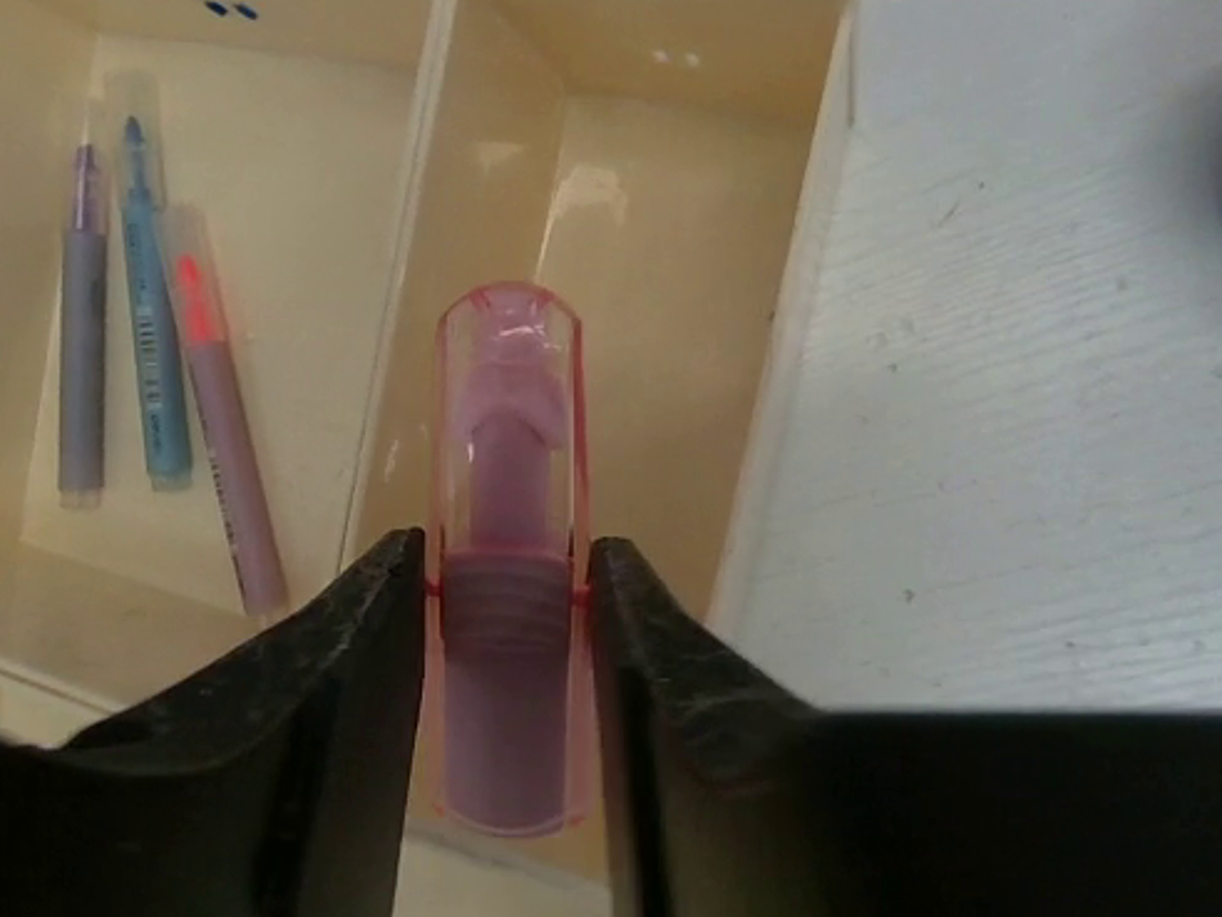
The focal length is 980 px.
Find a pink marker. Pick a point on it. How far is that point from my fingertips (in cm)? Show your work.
Where the fingertips would meet: at (510, 559), depth ≈ 14.9 cm
Pink marker: at (505, 562), depth ≈ 14.2 cm
Ahead = object depth − fingertip depth = 14.2 − 14.9 = -0.7 cm
Right of the fingertips ≈ 0.0 cm
Down from the fingertips ≈ 0.0 cm
Distance = √(ahead² + right² + down²) = √((-0.7)² + 0.0² + 0.0²) = 0.7 cm
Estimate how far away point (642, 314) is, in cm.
24.2
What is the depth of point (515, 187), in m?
0.225
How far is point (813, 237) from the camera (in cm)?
18.1
